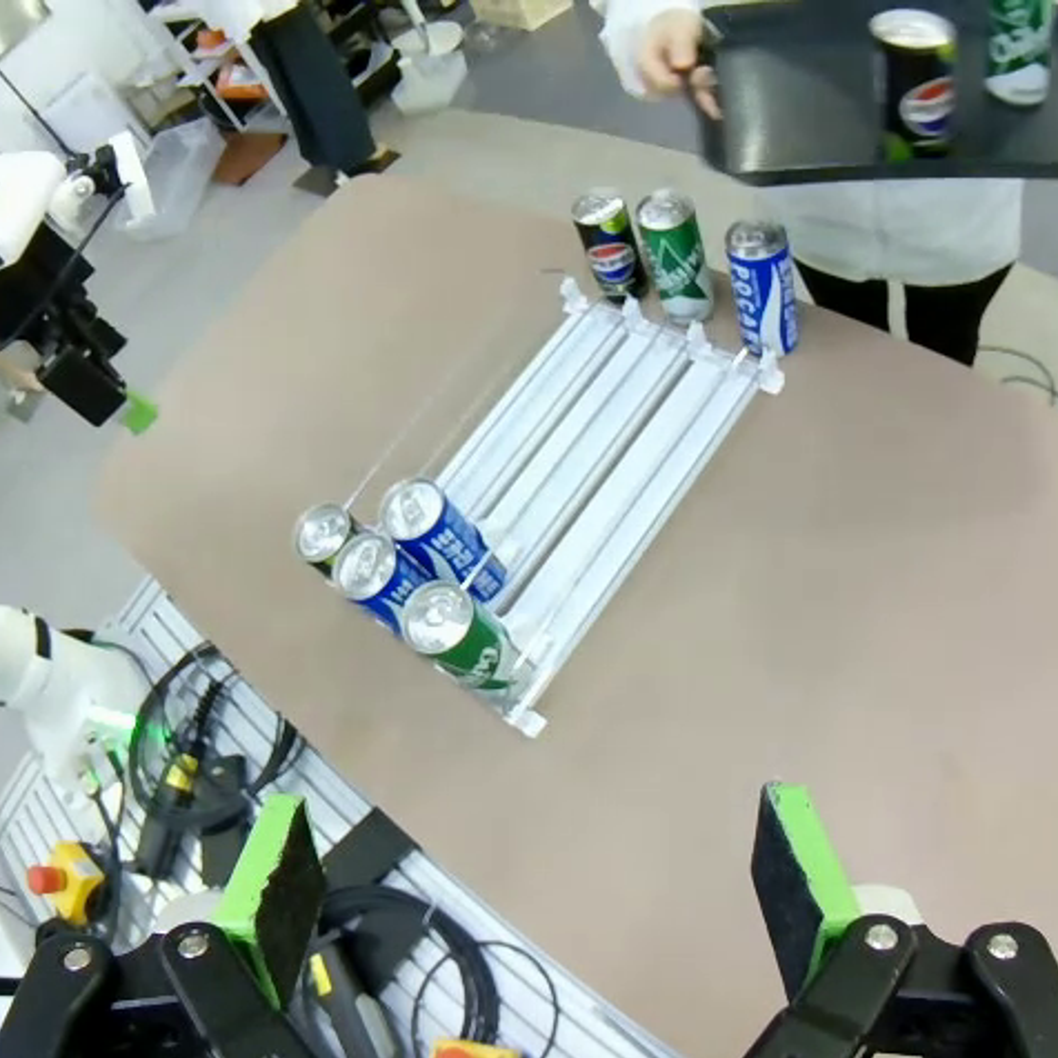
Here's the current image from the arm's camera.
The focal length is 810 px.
If the Chilsung can seen at (423, 521) were pushed toward the left edge of the photo, would it get horizontally farther from the green can seen at (674, 254)?
Yes.

Does a push to the left in the image carry the Chilsung can seen at (423, 521) away from or toward the green can seen at (674, 254)?
Away from.

